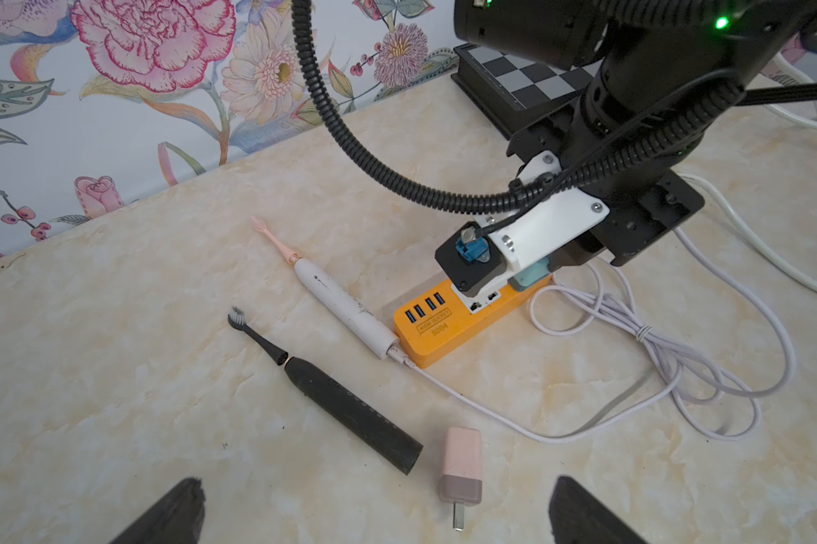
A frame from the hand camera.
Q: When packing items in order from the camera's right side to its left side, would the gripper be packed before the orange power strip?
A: no
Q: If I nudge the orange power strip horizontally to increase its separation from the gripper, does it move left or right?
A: right
